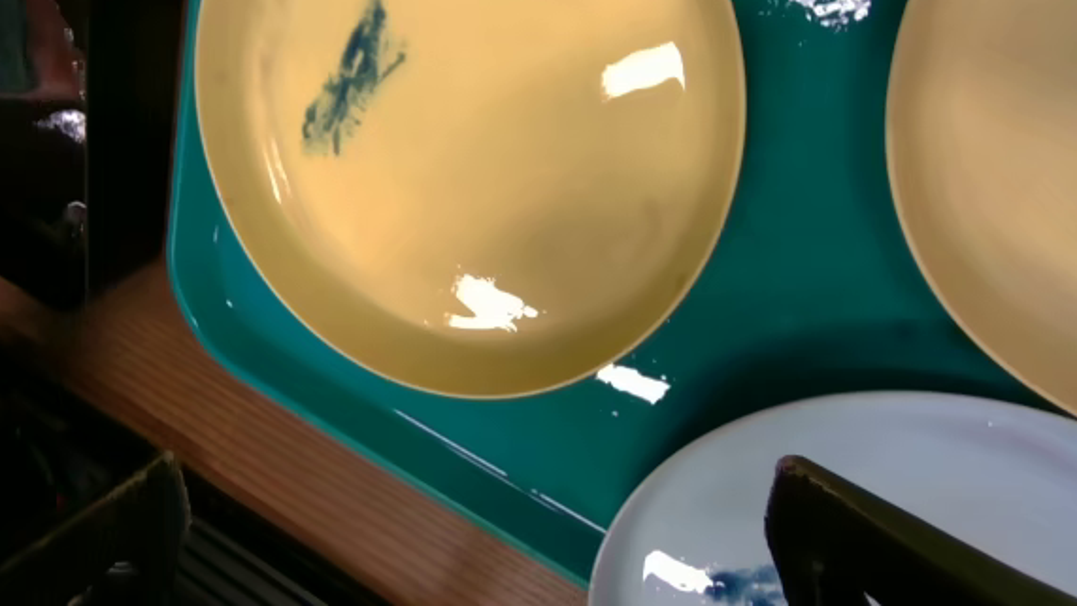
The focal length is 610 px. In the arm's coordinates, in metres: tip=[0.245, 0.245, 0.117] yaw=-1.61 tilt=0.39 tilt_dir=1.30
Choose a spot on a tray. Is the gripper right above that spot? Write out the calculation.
Tray: at (808, 319)
Going straight down, the gripper lands at: (611, 259)
Offset right in the image ≈ 0.060 m
Offset up in the image ≈ -0.013 m
Image right, in the arm's axes = (cos(yaw), sin(yaw)) = (cos(-1.61), sin(-1.61)) = (-0.039, -0.999)
Image up, in the arm's axes = (-sin(yaw), cos(yaw)) = (0.999, -0.039)
Move = offset right · image right + offset up · image up = 0.060 · (-0.039, -0.999) + (-0.013) · (0.999, -0.039) = (-0.015, -0.059) m
Goal = tip + move = (0.245, 0.245) + (-0.015, -0.059) = (0.230, 0.186) m
Distance to move = √((-0.015)² + (-0.059)²) = 0.061 m
Lined up (within 0.02 m)? 0.061 ≥ 0.02, so no
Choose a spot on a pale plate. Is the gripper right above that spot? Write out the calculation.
Pale plate: at (468, 80)
Going straight down, the gripper lands at: (611, 259)
Offset right in the image ≈ -0.051 m
Offset up in the image ≈ 0.055 m
Image right, in the arm's axes = (cos(yaw), sin(yaw)) = (cos(-1.61), sin(-1.61)) = (-0.039, -0.999)
Image up, in the arm's axes = (-sin(yaw), cos(yaw)) = (0.999, -0.039)
Move = offset right · image right + offset up · image up = -0.051 · (-0.039, -0.999) + 0.055 · (0.999, -0.039) = (0.057, 0.049) m
Goal = tip + move = (0.245, 0.245) + (0.057, 0.049) = (0.302, 0.294) m
Distance to move = √(0.057² + 0.049²) = 0.075 m
Lined up (within 0.02 m)? 0.075 ≥ 0.02, so no
